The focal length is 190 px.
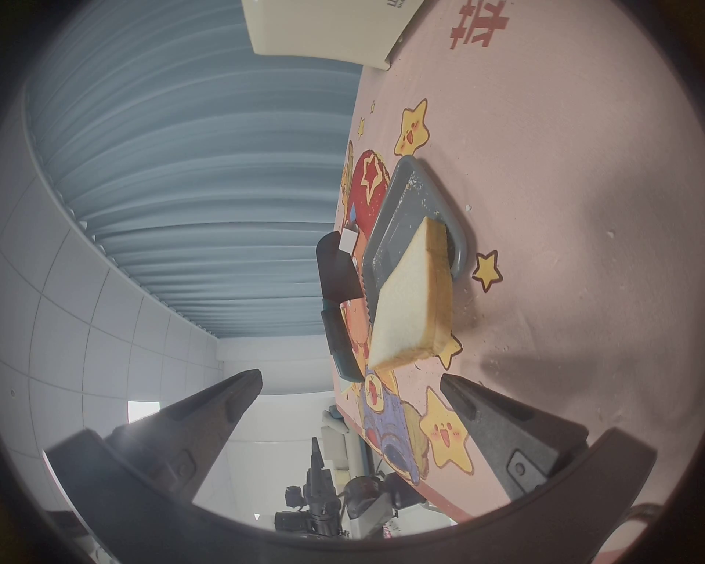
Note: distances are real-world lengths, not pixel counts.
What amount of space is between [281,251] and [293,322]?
1.778 metres

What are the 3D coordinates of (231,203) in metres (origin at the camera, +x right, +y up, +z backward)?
(-0.716, 0.459, -0.968)

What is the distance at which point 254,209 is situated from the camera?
101.5cm

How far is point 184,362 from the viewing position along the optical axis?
7.082 feet

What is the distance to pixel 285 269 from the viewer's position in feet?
5.412

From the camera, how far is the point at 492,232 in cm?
7.9

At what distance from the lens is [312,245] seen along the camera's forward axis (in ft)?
4.589

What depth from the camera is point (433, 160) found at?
11.5 cm

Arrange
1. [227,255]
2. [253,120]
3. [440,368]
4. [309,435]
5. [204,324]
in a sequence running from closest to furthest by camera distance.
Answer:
[440,368] → [253,120] → [227,255] → [204,324] → [309,435]

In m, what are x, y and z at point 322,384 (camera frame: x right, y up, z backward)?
(-0.581, -2.055, -3.489)

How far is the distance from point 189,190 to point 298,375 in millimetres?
3611

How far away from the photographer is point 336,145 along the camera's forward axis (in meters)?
0.801

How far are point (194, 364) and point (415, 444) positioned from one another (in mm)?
3695

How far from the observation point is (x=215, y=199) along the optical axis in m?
0.914

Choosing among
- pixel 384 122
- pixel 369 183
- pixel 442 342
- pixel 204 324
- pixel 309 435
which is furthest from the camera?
pixel 309 435

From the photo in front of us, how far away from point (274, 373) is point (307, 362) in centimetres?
69.1

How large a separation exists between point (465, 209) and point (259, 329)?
11.616 feet

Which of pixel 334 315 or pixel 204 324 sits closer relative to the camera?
pixel 334 315

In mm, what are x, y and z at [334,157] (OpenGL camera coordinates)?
(-89, 619, -849)

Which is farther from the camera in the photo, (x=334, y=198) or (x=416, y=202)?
(x=334, y=198)

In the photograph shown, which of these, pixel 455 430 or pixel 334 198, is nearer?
pixel 455 430

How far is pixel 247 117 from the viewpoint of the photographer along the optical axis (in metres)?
0.591

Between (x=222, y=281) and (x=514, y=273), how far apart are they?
208.2 cm
